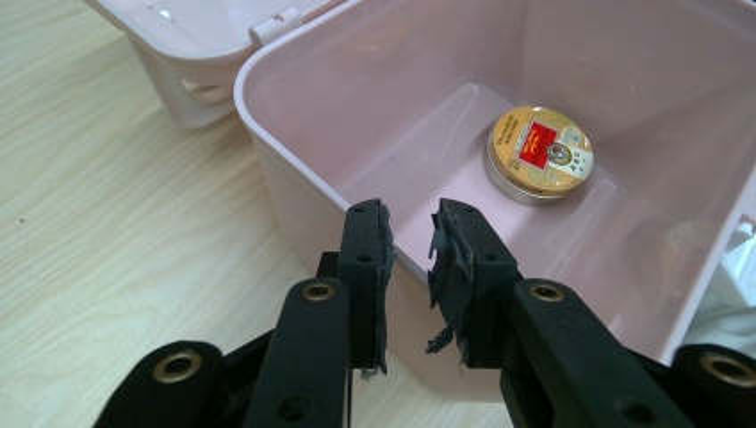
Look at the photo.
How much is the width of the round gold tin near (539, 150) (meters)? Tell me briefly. Edge to edge, the round gold tin near (539, 150) spans 0.067 m.
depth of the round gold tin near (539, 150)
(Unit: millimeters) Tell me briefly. The round gold tin near (539, 150) is at a depth of 259 mm.
